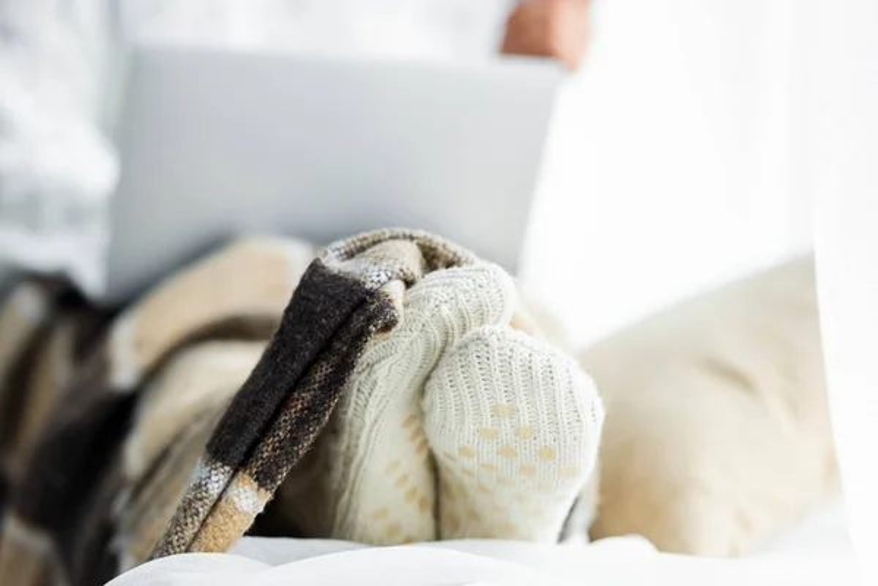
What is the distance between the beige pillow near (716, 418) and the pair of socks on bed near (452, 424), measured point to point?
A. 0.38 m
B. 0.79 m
A
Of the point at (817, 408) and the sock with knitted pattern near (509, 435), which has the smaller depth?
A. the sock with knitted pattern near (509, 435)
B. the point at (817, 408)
A
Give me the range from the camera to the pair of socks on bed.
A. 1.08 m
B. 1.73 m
A
